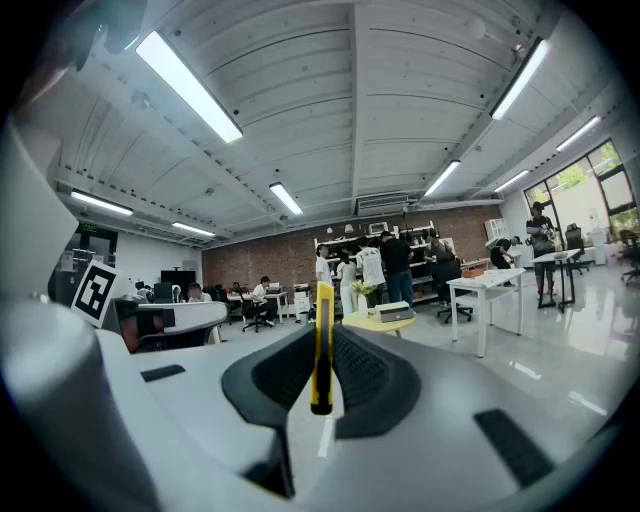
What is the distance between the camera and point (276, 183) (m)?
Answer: 2.106 m.
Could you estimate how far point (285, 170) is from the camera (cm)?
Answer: 231.3 cm.
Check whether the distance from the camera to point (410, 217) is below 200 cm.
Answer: No.
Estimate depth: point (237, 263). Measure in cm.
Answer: 466.9 cm.
